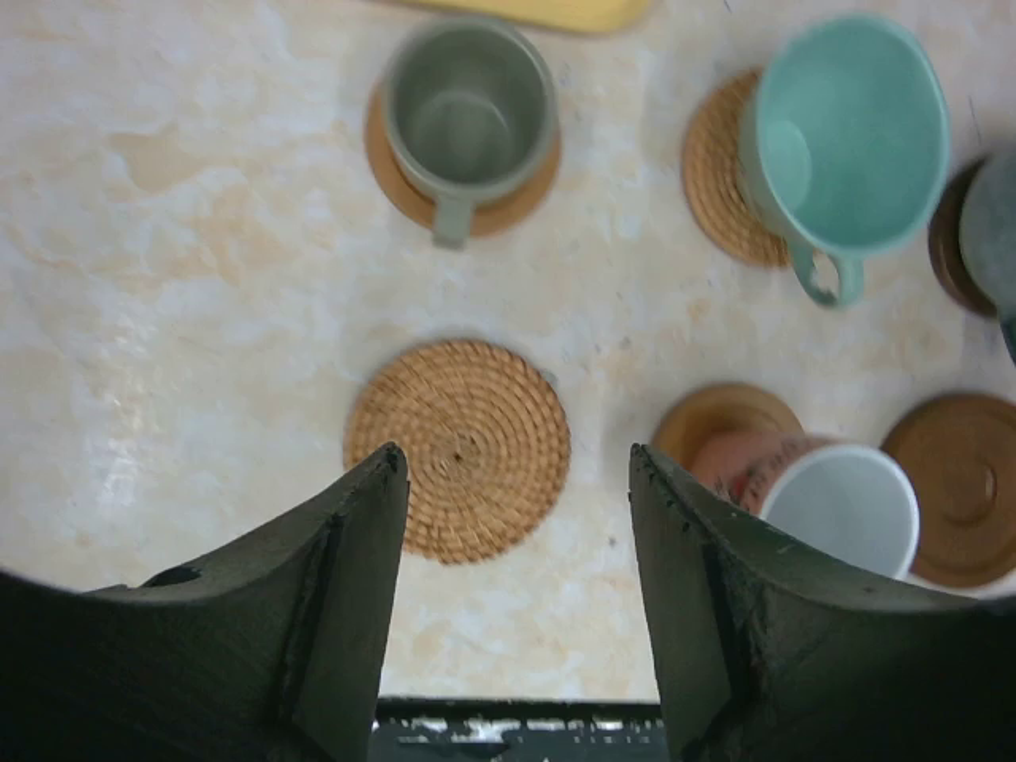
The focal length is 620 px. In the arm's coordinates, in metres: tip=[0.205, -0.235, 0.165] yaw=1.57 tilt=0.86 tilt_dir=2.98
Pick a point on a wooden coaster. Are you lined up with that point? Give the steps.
Wooden coaster: pixel (473, 416)
Where the gripper would land if it went straight down: (467, 415)
Offset right in the image ≈ 0.003 m
Offset up in the image ≈ 0.000 m
Image right, in the arm's axes = (cos(yaw), sin(yaw)) = (cos(1.57), sin(1.57)) = (0.001, 1.000)
Image up, in the arm's axes = (-sin(yaw), cos(yaw)) = (-1.000, 0.001)
Move = offset right × image right + offset up × image up = 0.003 × (0.001, 1.000) + 0.000 × (-1.000, 0.001) = (0.000, 0.003) m
New position = tip + move = (0.205, -0.235) + (0.000, 0.003) = (0.205, -0.232) m
Distance to move = √(0.000² + 0.003²) = 0.003 m
Lined up (within 0.02 m)? 0.003 < 0.02, so yes
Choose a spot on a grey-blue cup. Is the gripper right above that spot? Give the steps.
Grey-blue cup: pixel (470, 110)
Where the gripper would land if it went straight down: (467, 415)
Offset right in the image ≈ 0.001 m
Offset up in the image ≈ 0.138 m
Image right, in the arm's axes = (cos(yaw), sin(yaw)) = (cos(1.57), sin(1.57)) = (0.001, 1.000)
Image up, in the arm's axes = (-sin(yaw), cos(yaw)) = (-1.000, 0.001)
Move = offset right × image right + offset up × image up = 0.001 × (0.001, 1.000) + 0.138 × (-1.000, 0.001) = (-0.138, 0.001) m
New position = tip + move = (0.205, -0.235) + (-0.138, 0.001) = (0.067, -0.234) m
Distance to move = √((-0.138)² + 0.001²) = 0.138 m
Lined up (within 0.02 m)? 0.138 ≥ 0.02, so no
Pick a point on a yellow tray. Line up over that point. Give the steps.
Yellow tray: pixel (600, 23)
Where the gripper would land if it went straight down: (467, 415)
Offset right in the image ≈ 0.064 m
Offset up in the image ≈ 0.186 m
Image right, in the arm's axes = (cos(yaw), sin(yaw)) = (cos(1.57), sin(1.57)) = (0.001, 1.000)
Image up, in the arm's axes = (-sin(yaw), cos(yaw)) = (-1.000, 0.001)
Move = offset right × image right + offset up × image up = 0.064 × (0.001, 1.000) + 0.186 × (-1.000, 0.001) = (-0.186, 0.064) m
New position = tip + move = (0.205, -0.235) + (-0.186, 0.064) = (0.019, -0.171) m
Distance to move = √((-0.186)² + 0.064²) = 0.197 m
Lined up already (within 0.02 m)? 0.197 ≥ 0.02, so no
